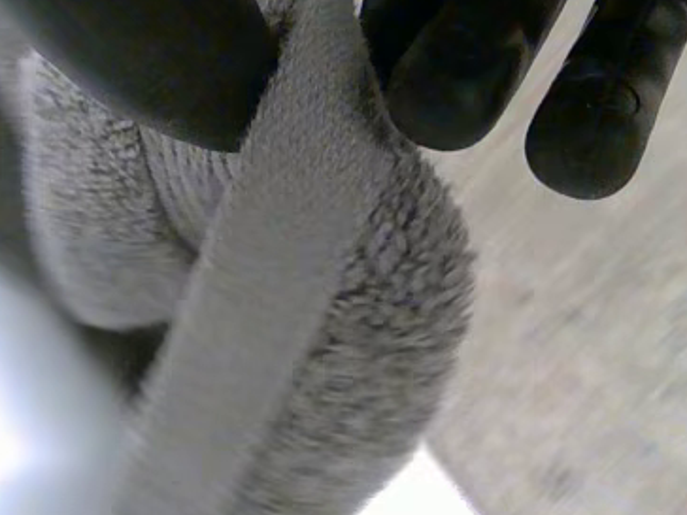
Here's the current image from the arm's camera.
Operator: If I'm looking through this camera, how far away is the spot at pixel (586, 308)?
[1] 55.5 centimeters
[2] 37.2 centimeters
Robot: 1
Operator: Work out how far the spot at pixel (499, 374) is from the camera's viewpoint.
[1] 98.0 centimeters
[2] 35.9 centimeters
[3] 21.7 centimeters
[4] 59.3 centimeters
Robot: 4
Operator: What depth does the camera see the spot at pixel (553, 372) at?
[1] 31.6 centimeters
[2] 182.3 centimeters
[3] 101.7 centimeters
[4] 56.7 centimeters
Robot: 4
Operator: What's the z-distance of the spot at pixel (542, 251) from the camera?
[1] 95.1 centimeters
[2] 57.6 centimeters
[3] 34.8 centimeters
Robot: 2
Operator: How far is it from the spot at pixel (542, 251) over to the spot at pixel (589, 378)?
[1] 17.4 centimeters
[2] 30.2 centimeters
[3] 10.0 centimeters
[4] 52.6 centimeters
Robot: 3
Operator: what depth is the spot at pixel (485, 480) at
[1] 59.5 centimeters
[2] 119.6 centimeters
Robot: 1
